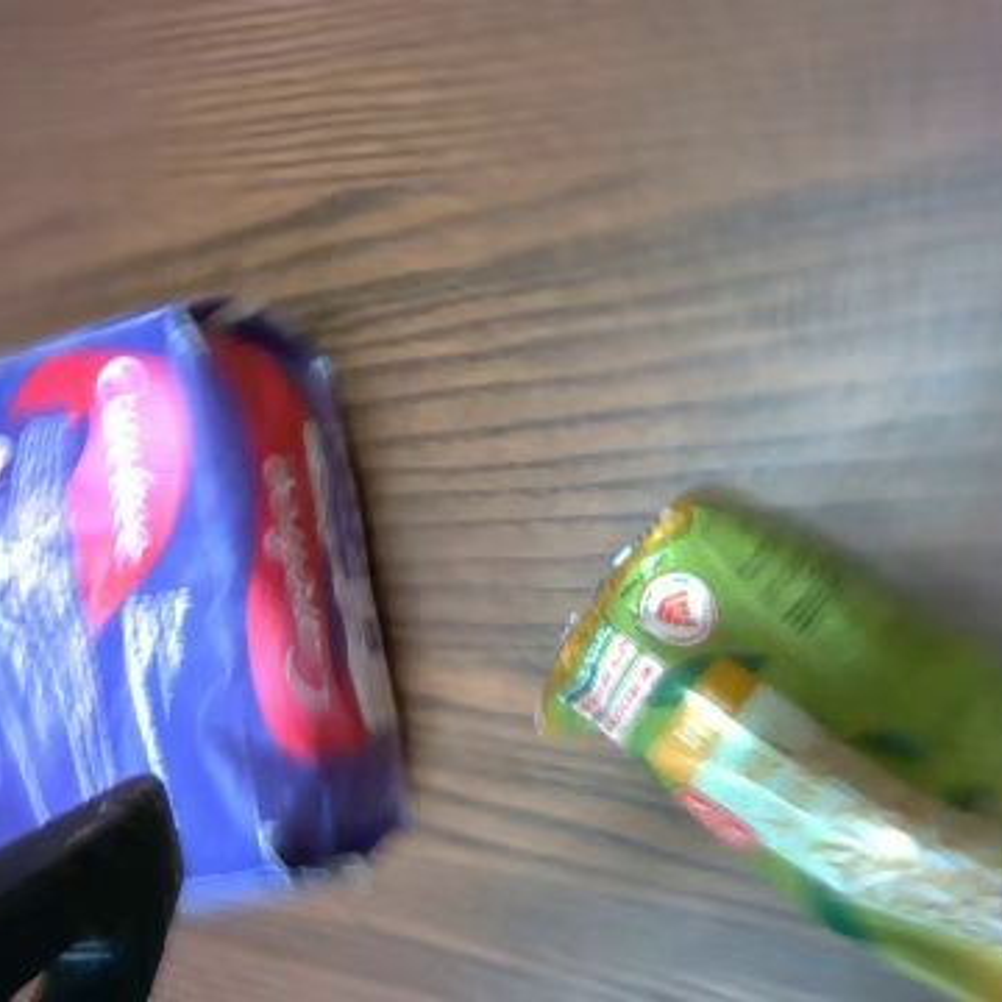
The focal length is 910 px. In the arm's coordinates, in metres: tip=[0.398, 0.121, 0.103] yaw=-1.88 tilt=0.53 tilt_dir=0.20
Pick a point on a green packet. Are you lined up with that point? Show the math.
Green packet: pixel (836, 727)
Spot straight below the gripper: (695, 705)
Gap right in the picture: about 0.024 m
Gap up in the picture: about -0.005 m
Picture right, in the arm's axes = (cos(yaw), sin(yaw)) = (cos(-1.88), sin(-1.88)) = (-0.304, -0.953)
Picture up, in the arm's axes = (-sin(yaw), cos(yaw)) = (0.953, -0.304)
Move = gap right * picture right + gap up * picture up = 0.024 * (-0.304, -0.953) + (-0.005) * (0.953, -0.304) = (-0.012, -0.021) m
Target = tip + move = (0.398, 0.121) + (-0.012, -0.021) = (0.386, 0.100) m
Length of the move = sqrt((-0.012)^2 + (-0.021)^2) = 0.024 m
Lined up (within 0.02 m)? 0.024 >= 0.02, so no
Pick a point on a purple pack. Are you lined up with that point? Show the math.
Purple pack: pixel (101, 608)
Spot straight below the gripper: (695, 705)
Gap right in the picture: about -0.120 m
Gap up in the picture: about 0.014 m
Picture right, in the arm's axes = (cos(yaw), sin(yaw)) = (cos(-1.88), sin(-1.88)) = (-0.304, -0.953)
Picture up, in the arm's axes = (-sin(yaw), cos(yaw)) = (0.953, -0.304)
Move = gap right * picture right + gap up * picture up = -0.120 * (-0.304, -0.953) + 0.014 * (0.953, -0.304) = (0.050, 0.110) m
Target = tip + move = (0.398, 0.121) + (0.050, 0.110) = (0.448, 0.231) m
Length of the move = sqrt(0.050^2 + 0.110^2) = 0.121 m
Lined up (within 0.02 m)? 0.121 >= 0.02, so no
